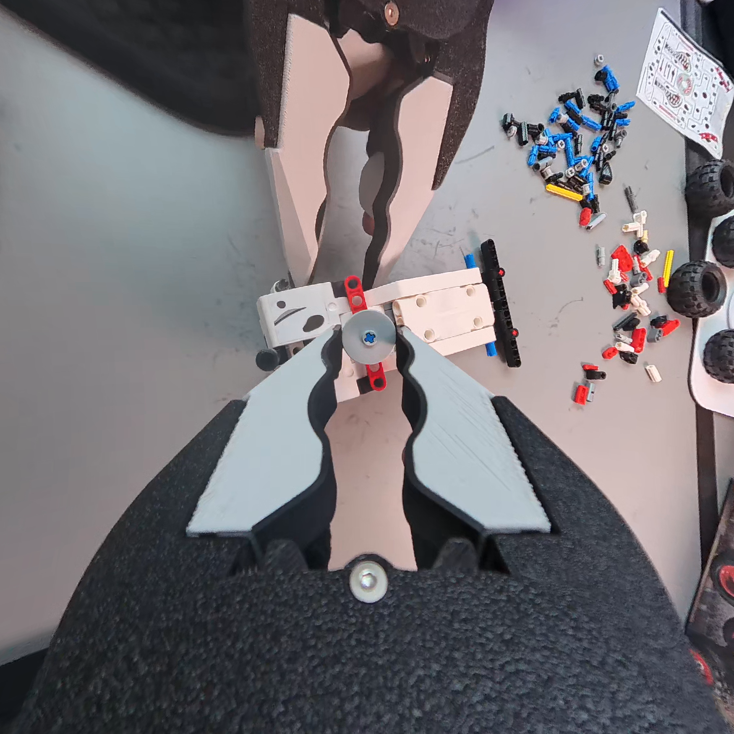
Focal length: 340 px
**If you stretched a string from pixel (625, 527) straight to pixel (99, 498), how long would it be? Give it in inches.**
approx. 9.5 in

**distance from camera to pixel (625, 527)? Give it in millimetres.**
approx. 63 mm

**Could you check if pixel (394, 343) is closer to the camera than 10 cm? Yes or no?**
no

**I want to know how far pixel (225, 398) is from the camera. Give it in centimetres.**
approx. 21.4 cm

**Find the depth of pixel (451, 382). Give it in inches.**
approx. 4.0 in

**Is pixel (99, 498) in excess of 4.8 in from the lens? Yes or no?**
yes

